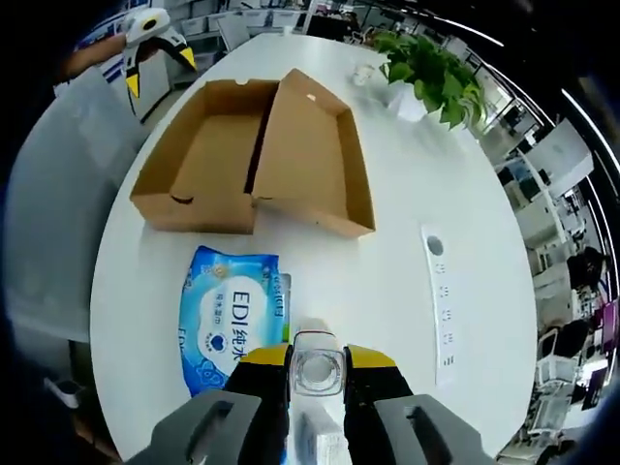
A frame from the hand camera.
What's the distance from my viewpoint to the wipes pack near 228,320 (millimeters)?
188
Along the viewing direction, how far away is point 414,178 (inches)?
15.3
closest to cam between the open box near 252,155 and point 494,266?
open box near 252,155
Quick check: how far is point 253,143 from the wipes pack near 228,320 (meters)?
0.293
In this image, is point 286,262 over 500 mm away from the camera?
no
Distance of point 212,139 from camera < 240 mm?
no
